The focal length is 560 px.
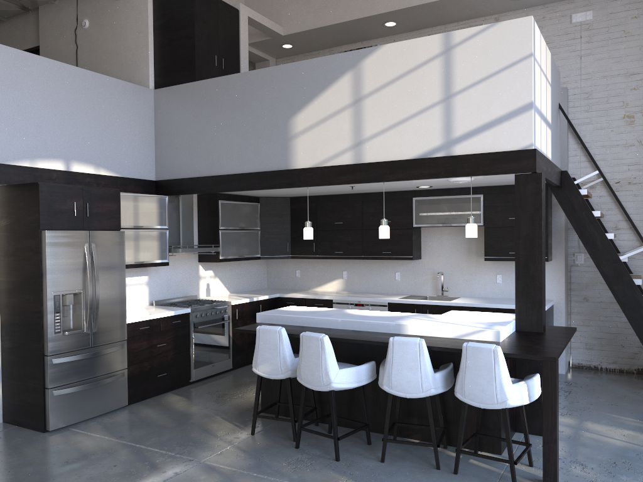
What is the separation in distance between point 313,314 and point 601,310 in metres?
3.87

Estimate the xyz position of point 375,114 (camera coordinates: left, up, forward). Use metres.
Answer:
(-0.51, 1.29, 5.32)

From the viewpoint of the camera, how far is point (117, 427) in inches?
196

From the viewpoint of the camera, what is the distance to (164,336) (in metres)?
6.03

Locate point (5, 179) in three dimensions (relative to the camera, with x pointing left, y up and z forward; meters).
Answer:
(2.92, 0.64, 5.14)

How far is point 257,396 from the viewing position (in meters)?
4.74

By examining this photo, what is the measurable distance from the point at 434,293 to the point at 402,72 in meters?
3.30

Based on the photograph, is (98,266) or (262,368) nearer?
(262,368)

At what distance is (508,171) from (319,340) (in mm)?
2145

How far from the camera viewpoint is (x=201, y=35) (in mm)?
6562

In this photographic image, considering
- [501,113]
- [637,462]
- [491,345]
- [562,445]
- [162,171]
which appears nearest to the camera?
[491,345]

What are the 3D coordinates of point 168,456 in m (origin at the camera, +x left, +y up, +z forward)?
(1.18, -1.60, 4.30)

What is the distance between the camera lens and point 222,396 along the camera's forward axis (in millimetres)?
5931

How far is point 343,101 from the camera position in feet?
18.0

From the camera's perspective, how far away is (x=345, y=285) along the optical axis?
26.7 feet

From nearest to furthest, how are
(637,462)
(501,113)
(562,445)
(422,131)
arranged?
(637,462) → (562,445) → (501,113) → (422,131)

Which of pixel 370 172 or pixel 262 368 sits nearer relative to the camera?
pixel 262 368

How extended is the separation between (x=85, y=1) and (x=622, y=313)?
25.8ft

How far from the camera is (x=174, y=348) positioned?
615cm

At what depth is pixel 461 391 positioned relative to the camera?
12.7ft

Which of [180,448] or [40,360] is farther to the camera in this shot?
[40,360]

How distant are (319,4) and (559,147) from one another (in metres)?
3.84

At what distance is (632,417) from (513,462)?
2.08 metres
